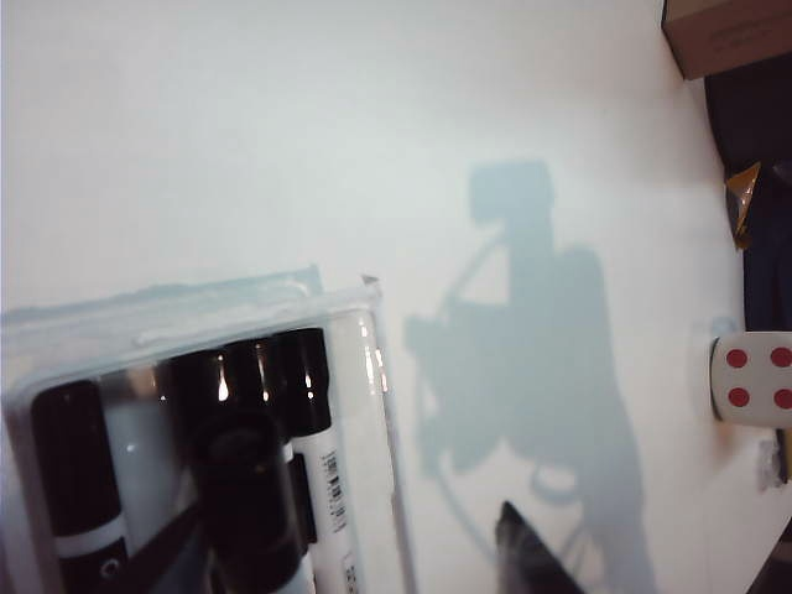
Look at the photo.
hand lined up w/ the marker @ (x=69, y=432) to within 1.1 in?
no

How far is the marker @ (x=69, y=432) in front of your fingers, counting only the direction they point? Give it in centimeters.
2.6

